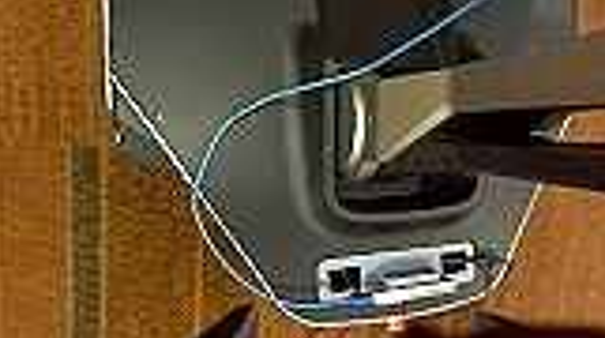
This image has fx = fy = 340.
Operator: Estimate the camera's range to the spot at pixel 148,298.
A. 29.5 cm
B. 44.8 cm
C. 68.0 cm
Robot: C
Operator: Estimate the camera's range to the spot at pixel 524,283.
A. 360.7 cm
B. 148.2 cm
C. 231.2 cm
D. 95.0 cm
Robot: D
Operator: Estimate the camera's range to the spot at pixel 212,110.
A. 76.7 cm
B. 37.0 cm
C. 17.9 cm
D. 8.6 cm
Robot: B
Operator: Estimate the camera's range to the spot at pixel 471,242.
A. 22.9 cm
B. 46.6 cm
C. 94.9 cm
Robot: B
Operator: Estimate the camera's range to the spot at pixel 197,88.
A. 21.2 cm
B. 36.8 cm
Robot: B
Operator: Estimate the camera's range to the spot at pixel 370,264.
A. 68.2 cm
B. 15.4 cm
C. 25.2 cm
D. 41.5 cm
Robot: D
